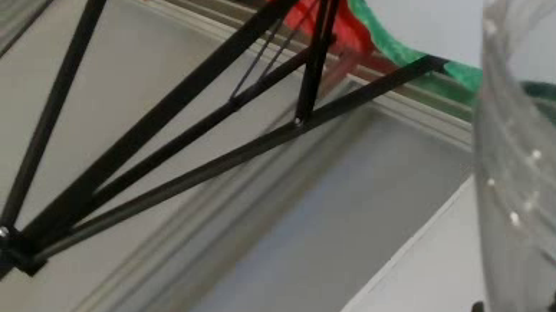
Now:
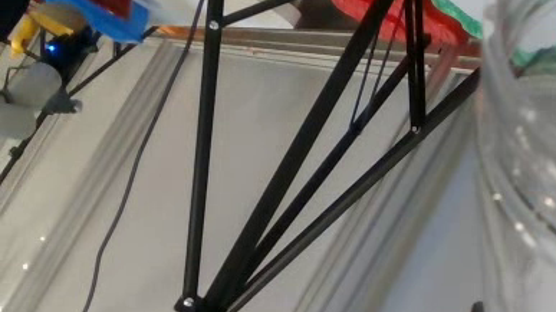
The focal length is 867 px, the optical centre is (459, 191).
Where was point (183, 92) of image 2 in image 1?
[56, 17]
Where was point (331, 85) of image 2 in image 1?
[219, 55]
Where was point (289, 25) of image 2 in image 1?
out of view
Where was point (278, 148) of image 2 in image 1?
[143, 102]
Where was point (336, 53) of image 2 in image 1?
[233, 25]
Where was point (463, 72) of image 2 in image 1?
[358, 81]
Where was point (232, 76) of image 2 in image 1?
[112, 17]
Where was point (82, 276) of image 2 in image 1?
out of view
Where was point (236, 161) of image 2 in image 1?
[94, 103]
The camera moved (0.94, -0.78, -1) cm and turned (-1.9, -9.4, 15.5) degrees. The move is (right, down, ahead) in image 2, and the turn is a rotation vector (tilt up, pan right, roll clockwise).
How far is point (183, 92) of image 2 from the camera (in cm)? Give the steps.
In image 1: (56, 17)
Lens distortion: too large to triangulate
Estimated depth: about 208.9 cm
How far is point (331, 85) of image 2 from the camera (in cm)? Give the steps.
In image 1: (219, 55)
Lens distortion: small
With the camera's turn undone = (219, 55) rotated by (1.9, 9.4, -15.5) degrees = (334, 79)
Parallax in y = 79 - 85 = -6 px, too small to triangulate
Estimated depth: about 92.0 cm
